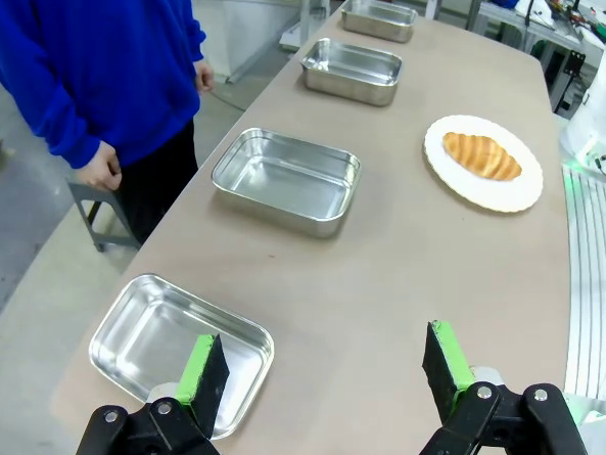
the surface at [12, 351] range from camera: 120.3cm
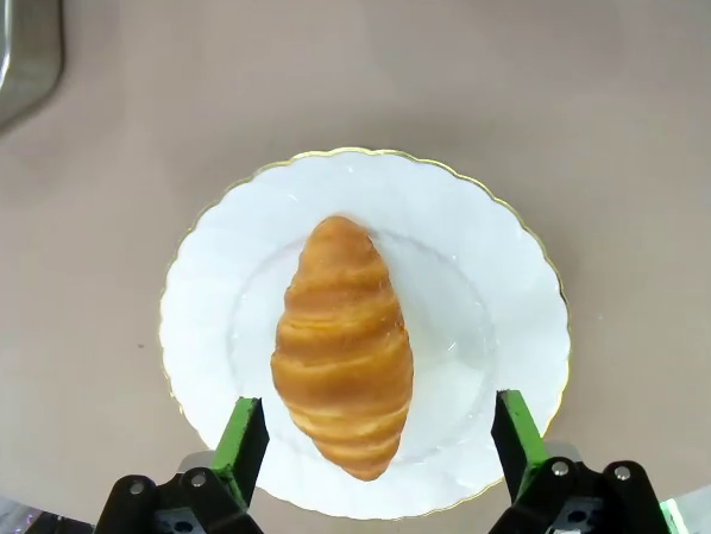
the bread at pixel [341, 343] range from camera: 18.3cm
